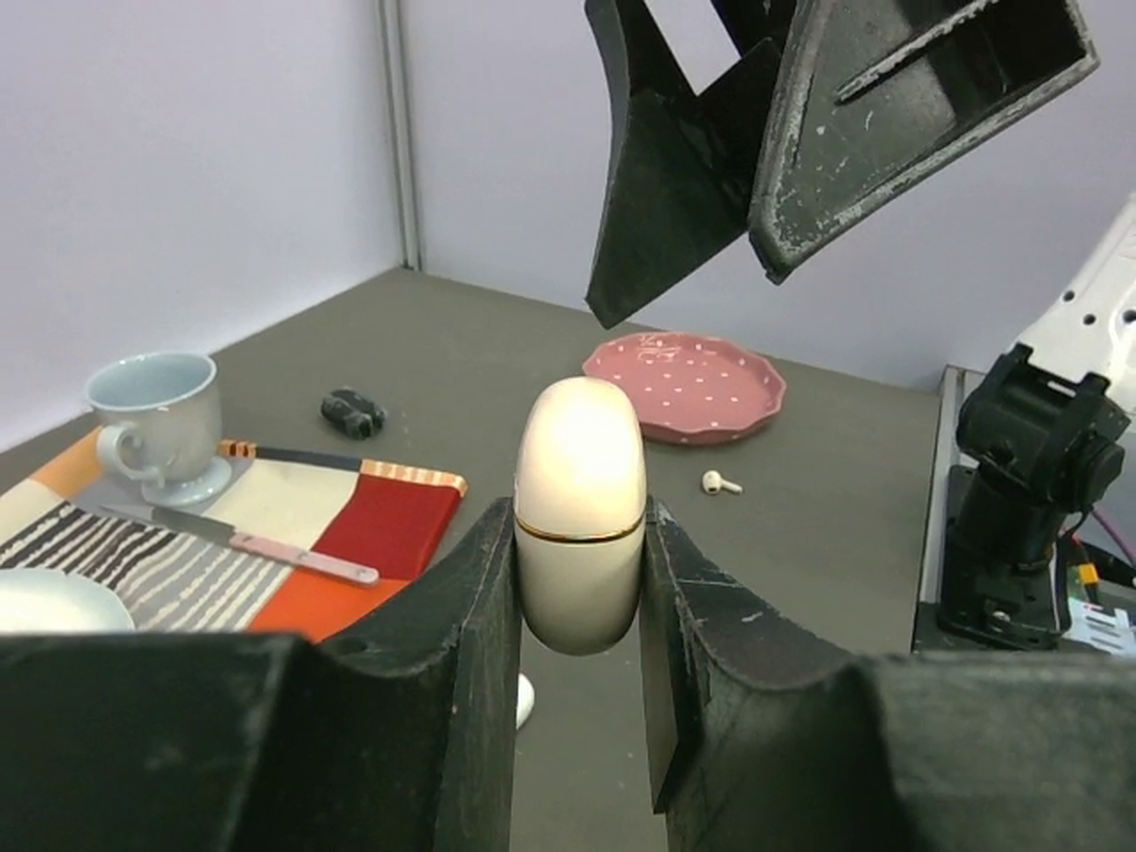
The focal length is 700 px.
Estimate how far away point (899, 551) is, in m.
0.52
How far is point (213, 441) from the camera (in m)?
0.53
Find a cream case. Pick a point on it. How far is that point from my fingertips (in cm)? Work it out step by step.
Where the fingertips would meet: at (581, 516), depth ≈ 14.9 cm
Cream case: at (579, 467), depth ≈ 11.0 cm
Forward = object depth - fingertip depth = 11.0 - 14.9 = -3.9 cm
Right of the fingertips ≈ -0.1 cm
Down from the fingertips ≈ -1.3 cm
Straight-line distance = sqrt(forward^2 + right^2 + down^2) = sqrt((-3.9)^2 + (-0.1)^2 + (-1.3)^2) = 4.1 cm
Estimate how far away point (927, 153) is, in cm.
14.7
